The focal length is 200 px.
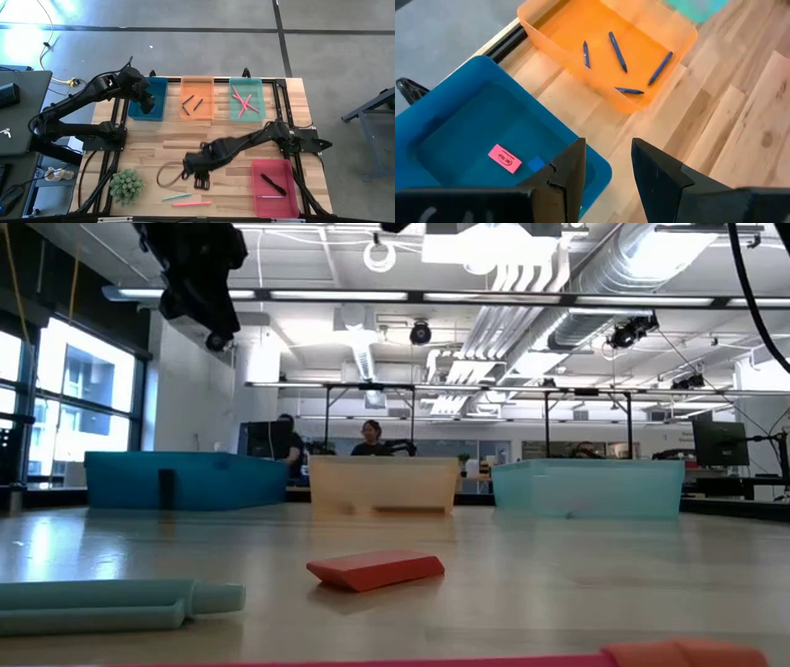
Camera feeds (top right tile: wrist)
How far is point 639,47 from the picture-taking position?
15.59 inches

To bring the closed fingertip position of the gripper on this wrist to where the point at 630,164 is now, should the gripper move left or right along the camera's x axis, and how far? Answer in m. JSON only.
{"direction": "right", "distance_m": 0.049}

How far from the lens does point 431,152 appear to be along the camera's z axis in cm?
29.9

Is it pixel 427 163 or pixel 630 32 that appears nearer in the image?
pixel 427 163

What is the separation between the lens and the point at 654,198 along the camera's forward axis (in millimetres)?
78

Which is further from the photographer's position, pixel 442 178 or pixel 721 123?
pixel 721 123

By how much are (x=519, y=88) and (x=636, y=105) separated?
0.574 feet

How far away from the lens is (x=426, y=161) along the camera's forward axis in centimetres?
29.5

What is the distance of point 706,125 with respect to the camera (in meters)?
0.366

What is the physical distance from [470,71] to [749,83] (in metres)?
0.510

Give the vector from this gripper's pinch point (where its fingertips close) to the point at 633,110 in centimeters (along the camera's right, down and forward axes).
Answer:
(5.5, -2.4, 22.1)

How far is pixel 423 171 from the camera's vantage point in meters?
0.289

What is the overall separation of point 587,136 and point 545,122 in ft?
0.238

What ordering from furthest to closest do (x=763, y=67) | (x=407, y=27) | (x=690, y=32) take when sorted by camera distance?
(x=407, y=27)
(x=763, y=67)
(x=690, y=32)

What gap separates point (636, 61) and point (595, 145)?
0.181 m

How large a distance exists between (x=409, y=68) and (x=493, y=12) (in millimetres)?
598

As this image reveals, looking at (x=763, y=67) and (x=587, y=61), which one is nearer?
(x=587, y=61)

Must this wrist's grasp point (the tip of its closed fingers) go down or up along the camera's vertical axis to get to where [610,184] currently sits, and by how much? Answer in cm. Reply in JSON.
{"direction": "down", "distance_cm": 9.4}

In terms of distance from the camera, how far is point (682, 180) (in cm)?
6.3

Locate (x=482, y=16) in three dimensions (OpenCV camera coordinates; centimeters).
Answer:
(-73.4, -64.0, 130.2)

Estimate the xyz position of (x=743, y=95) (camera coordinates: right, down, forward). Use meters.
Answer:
(0.296, -0.036, 0.393)

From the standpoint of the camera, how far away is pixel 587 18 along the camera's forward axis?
401 mm

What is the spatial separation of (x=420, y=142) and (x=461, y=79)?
0.386ft

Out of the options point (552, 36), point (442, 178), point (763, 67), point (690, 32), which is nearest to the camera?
point (442, 178)

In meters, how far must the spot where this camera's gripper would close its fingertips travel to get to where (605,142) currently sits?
0.228

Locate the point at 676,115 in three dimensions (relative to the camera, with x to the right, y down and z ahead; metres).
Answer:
(0.151, 0.005, 0.364)

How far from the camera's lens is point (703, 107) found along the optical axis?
0.376 meters
